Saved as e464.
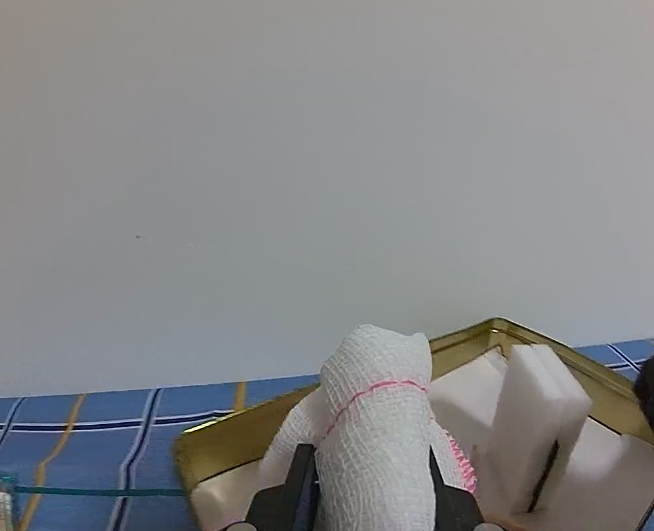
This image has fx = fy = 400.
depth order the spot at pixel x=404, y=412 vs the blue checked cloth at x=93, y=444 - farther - the blue checked cloth at x=93, y=444
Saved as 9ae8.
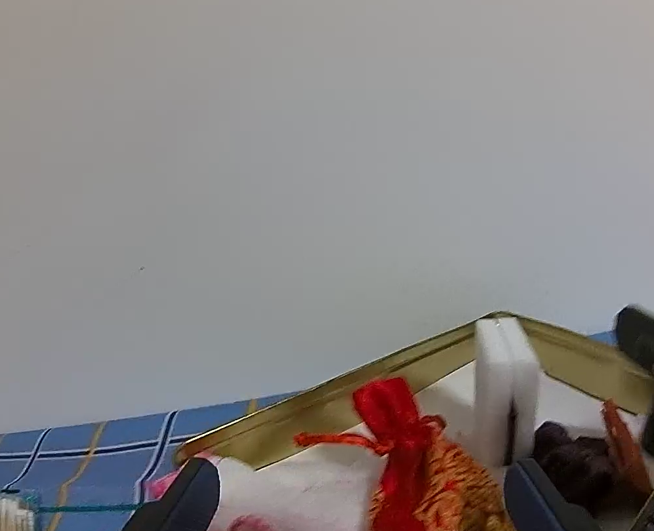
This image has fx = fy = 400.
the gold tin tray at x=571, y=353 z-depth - 26.2 centimetres
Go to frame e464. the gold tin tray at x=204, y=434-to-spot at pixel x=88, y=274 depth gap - 8.9 centimetres
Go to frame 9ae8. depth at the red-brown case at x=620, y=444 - 15.6 centimetres
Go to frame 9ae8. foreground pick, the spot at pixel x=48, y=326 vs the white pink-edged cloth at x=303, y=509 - the white pink-edged cloth at x=303, y=509
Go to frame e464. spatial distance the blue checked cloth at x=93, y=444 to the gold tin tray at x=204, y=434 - 12.9 centimetres
